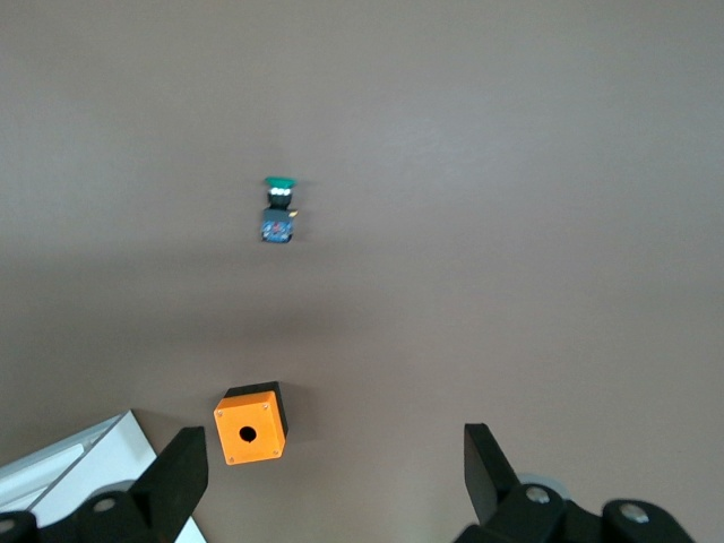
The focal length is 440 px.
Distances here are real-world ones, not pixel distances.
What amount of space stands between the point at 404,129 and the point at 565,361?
0.383 metres

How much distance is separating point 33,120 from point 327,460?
59.3 centimetres

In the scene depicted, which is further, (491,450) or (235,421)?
(235,421)

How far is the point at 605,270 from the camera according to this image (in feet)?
1.906

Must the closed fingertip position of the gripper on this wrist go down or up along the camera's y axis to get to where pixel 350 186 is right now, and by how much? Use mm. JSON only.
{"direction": "up", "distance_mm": 171}

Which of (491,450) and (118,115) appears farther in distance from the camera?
(118,115)

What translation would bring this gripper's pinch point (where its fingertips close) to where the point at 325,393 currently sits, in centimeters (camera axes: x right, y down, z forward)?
(-4.4, 10.8, 44.8)

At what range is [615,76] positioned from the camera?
0.535m

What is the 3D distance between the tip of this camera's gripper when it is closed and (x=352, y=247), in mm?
421

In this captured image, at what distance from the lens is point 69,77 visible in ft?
1.748

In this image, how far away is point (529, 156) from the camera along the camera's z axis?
55.3 centimetres

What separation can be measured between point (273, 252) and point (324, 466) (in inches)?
12.55

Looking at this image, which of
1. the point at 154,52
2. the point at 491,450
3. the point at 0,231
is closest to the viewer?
the point at 491,450

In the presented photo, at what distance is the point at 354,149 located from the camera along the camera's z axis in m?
0.551

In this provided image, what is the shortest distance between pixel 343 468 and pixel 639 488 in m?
0.440

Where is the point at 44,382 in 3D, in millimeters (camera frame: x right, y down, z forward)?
(-447, 153, 606)

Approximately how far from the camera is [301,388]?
0.610 m

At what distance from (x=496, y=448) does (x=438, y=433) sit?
0.531m

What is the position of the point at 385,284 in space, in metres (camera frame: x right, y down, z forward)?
(0.027, 0.015, 0.583)

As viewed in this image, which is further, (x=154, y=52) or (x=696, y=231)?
(x=696, y=231)

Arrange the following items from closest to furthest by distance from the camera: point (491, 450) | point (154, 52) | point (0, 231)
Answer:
point (491, 450) → point (154, 52) → point (0, 231)

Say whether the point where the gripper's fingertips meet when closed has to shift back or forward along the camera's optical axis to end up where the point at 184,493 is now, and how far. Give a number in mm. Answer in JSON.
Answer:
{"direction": "back", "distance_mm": 32}

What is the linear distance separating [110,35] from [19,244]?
0.963 ft

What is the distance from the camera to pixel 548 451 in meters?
0.630

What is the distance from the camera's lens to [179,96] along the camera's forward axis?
1.764ft

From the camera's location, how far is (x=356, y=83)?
535 millimetres

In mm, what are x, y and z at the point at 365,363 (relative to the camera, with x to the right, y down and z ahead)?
(2, 124, 604)
